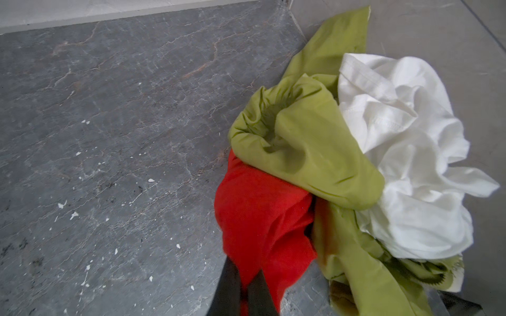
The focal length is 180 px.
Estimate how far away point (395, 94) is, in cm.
22.2
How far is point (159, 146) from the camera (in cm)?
30.5
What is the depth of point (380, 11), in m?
0.312
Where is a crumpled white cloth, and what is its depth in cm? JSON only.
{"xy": [405, 153], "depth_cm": 17.8}
